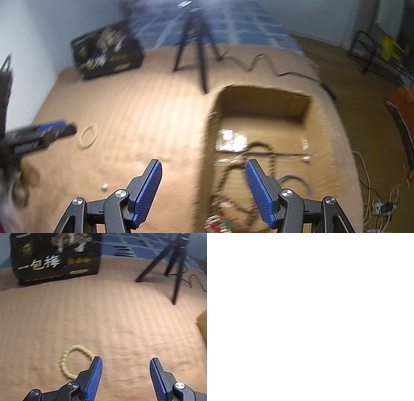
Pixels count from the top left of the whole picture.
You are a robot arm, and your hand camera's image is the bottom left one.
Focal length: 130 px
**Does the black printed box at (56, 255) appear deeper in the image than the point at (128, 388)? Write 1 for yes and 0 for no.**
1

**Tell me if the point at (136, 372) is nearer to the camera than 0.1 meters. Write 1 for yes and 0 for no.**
0

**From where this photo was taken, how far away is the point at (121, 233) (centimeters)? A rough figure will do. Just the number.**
66

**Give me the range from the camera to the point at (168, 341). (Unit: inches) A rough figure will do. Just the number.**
9

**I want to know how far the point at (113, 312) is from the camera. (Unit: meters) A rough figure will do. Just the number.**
0.27

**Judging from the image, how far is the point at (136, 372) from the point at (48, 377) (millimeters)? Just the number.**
148

